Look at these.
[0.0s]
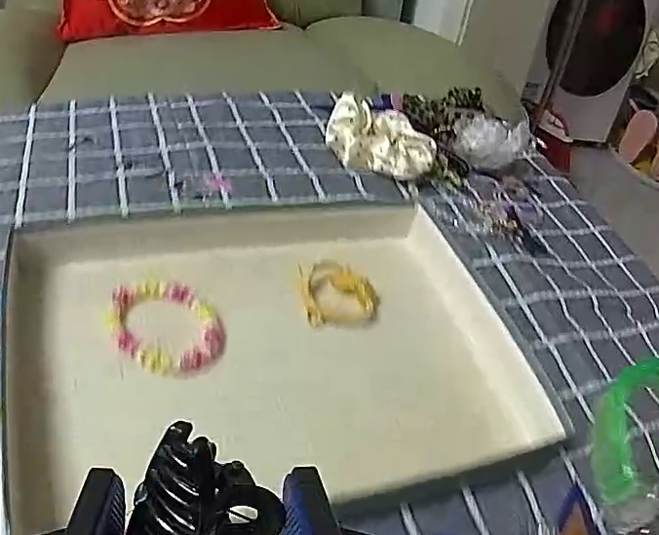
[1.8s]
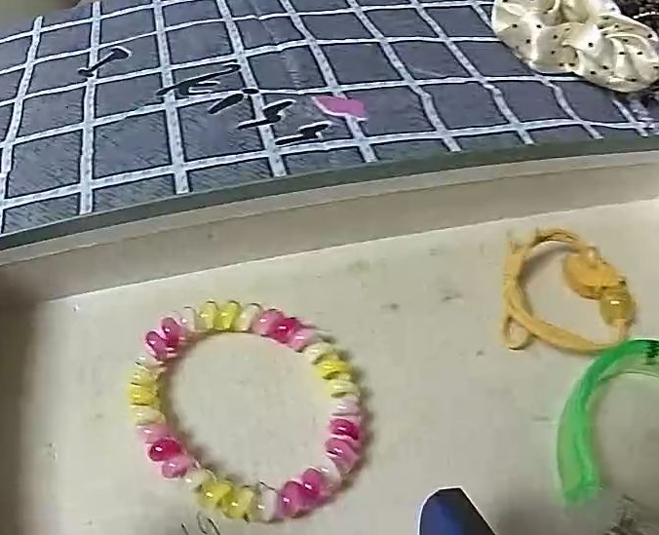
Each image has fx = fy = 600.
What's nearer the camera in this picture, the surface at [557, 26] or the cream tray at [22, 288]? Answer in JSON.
{"value": "cream tray at [22, 288]"}
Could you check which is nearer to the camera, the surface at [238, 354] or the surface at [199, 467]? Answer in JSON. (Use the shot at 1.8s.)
{"value": "surface at [199, 467]"}
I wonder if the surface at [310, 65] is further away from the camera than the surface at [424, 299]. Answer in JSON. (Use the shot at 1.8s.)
{"value": true}
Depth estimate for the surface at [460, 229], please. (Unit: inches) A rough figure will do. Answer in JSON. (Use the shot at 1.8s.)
{"value_in": 9}
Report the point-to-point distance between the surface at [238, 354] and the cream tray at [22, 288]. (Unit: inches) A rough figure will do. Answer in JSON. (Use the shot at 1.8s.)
{"value_in": 3}
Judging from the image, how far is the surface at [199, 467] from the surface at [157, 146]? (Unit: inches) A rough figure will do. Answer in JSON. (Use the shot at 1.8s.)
{"value_in": 6}
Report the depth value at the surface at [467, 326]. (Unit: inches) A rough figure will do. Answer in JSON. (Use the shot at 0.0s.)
{"value_in": 16}
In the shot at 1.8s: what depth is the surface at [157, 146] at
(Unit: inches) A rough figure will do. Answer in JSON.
{"value_in": 10}
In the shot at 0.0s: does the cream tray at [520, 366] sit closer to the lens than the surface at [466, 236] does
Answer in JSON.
{"value": true}
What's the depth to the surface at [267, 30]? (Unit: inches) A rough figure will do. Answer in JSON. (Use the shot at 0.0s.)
{"value_in": 42}
